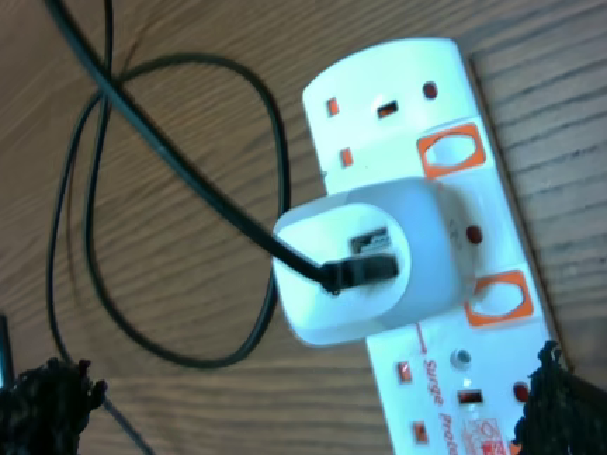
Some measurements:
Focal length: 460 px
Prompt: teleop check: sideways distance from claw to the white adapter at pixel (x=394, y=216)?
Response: Right by 1.0 in

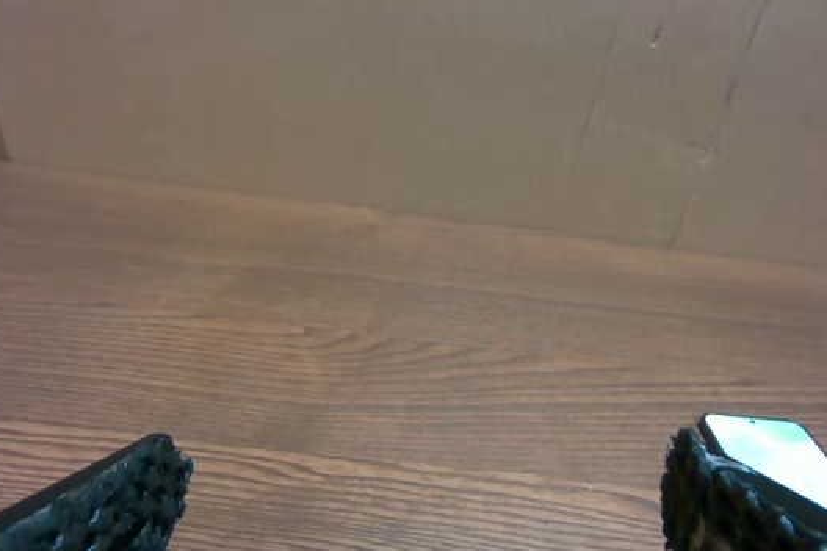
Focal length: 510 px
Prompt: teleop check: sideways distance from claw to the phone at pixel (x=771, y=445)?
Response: Right by 9.0 in

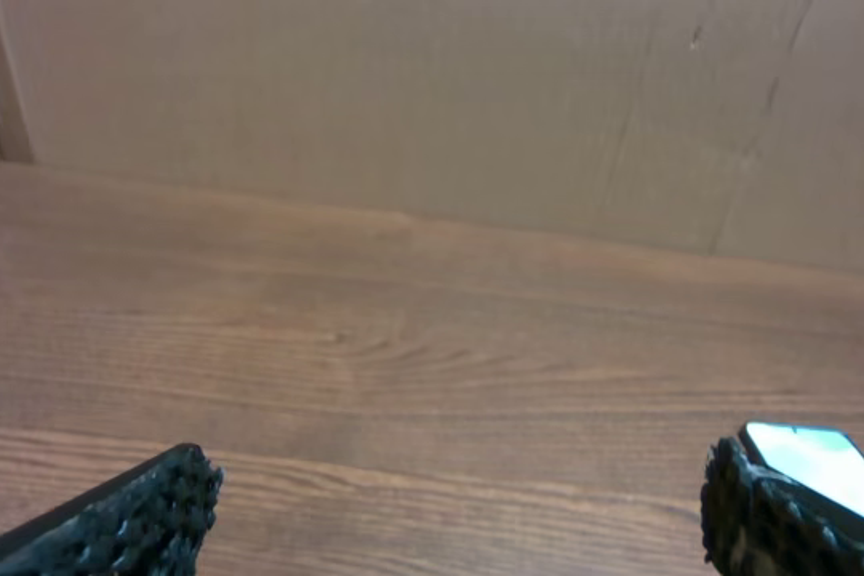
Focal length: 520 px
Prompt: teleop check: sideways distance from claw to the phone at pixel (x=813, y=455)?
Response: Right by 9.0 in

